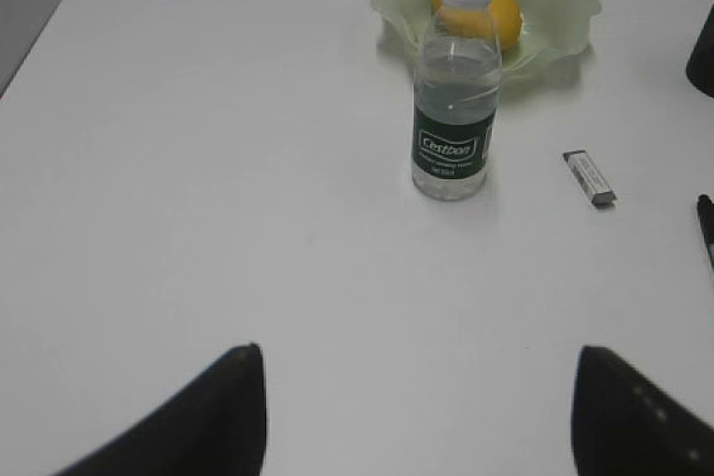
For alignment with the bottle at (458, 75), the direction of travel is right.
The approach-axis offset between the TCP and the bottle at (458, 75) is 30.9 cm.
